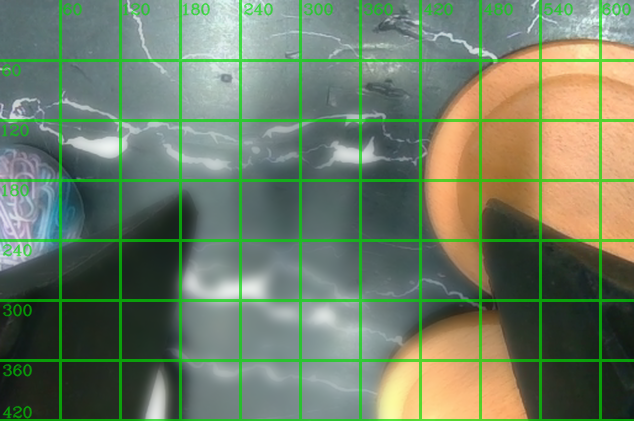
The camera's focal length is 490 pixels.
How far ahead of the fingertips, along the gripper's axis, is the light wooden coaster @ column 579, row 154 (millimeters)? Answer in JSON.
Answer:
{"answer_mm": 13}
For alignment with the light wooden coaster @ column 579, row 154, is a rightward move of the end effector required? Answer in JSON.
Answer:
{"answer": true}
